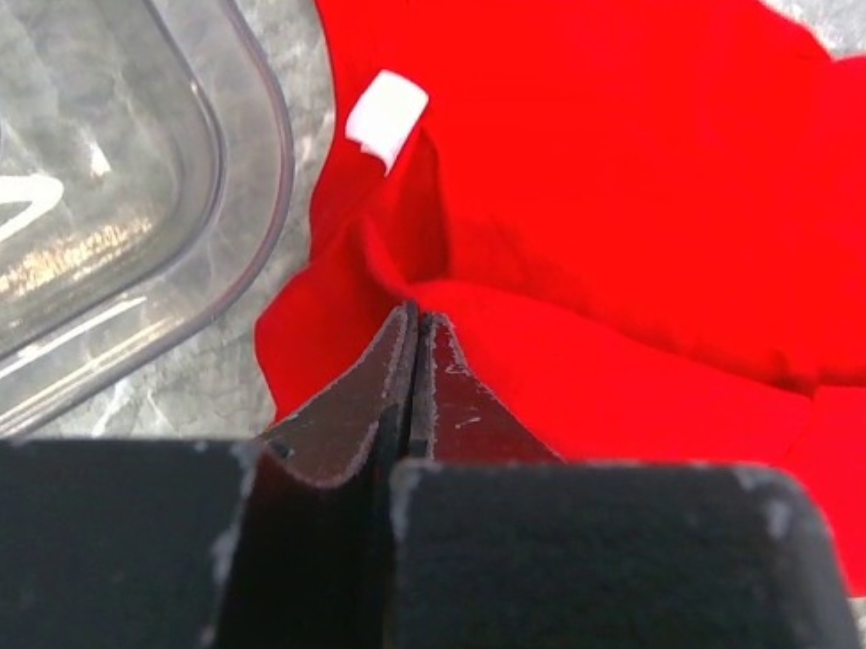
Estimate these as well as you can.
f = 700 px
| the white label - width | 1.9 cm |
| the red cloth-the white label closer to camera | the white label |
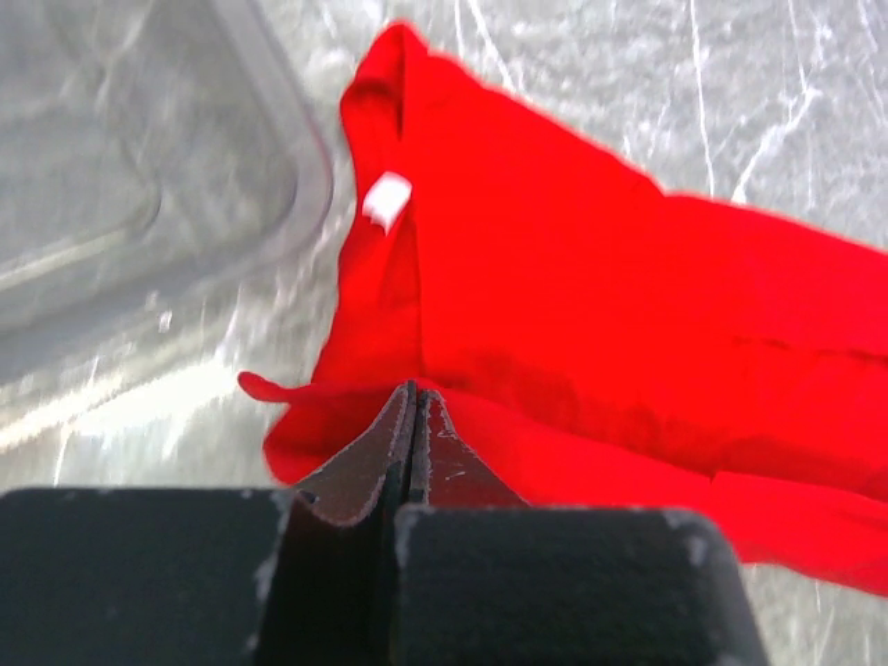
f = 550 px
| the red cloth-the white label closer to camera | the white label |
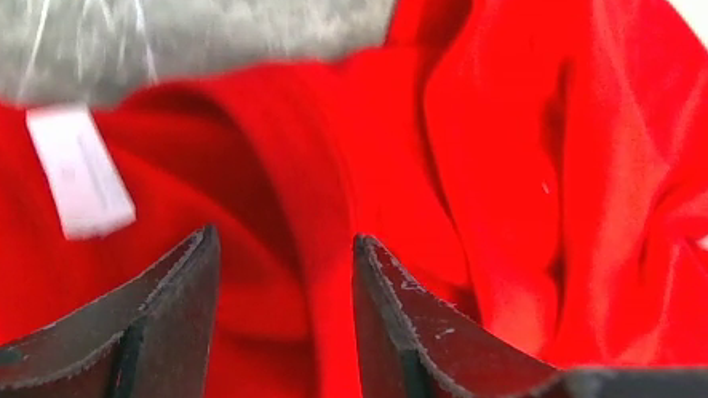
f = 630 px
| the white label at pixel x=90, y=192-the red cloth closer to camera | the white label |
